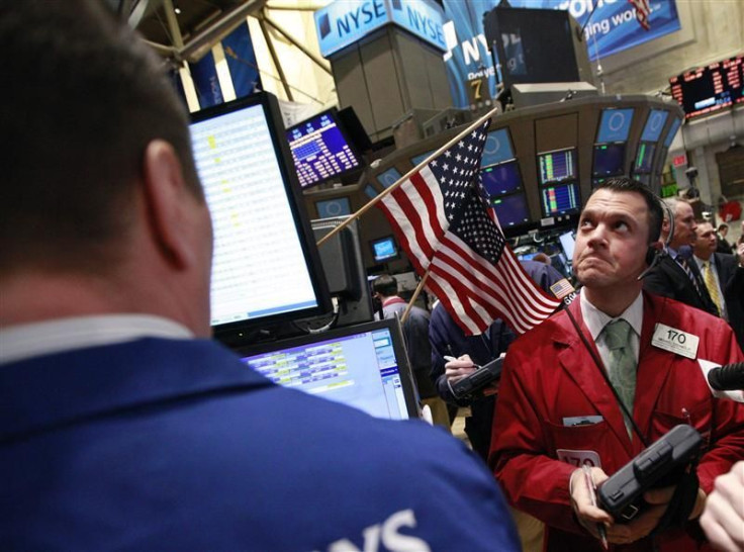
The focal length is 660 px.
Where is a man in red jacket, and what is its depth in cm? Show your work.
Position in the image: (583, 396)
Endpoints: (586, 548), (641, 184)
Size in the image = sqrt((641 - 586)^2 + (548 - 184)^2) = 368 px
Actual size: about 74.3 cm
Distance = focal length * actual size / size in the image = 660 * 74.3 / 368 = 133.3 cm
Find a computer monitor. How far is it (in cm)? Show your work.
Position in the image: (255, 217)
Endpoints: (235, 102), (273, 323)
Size in the image = sqrt((273 - 235)^2 + (323 - 102)^2) = 224 px
Actual size: about 39.0 cm
Distance = focal length * actual size / size in the image = 660 * 39.0 / 224 = 114.9 cm
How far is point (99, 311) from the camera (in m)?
0.58
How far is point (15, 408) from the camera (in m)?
0.55
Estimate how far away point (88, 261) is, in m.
0.58
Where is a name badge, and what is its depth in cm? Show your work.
Position in the image: (578, 458)
Endpoints: (555, 453), (600, 461)
Size in the image = sqrt((600 - 555)^2 + (461 - 453)^2) = 46 px
Actual size: about 9.2 cm
Distance = focal length * actual size / size in the image = 660 * 9.2 / 46 = 132.0 cm
